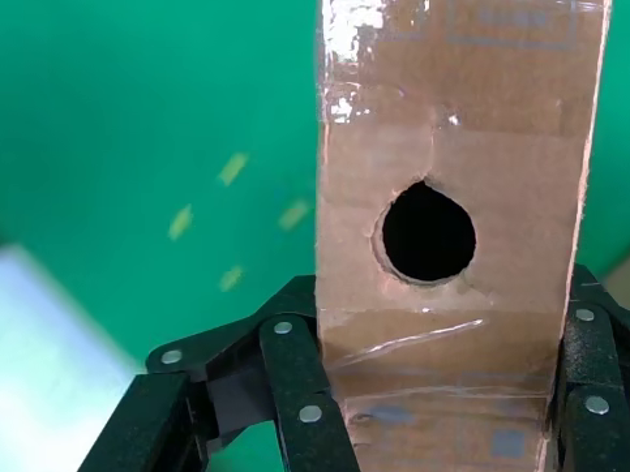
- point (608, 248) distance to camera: 39.6 centimetres
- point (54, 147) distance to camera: 51.3 centimetres
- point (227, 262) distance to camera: 48.1 centimetres
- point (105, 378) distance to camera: 53.9 centimetres
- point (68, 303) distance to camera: 54.0 centimetres
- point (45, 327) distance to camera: 55.0 centimetres
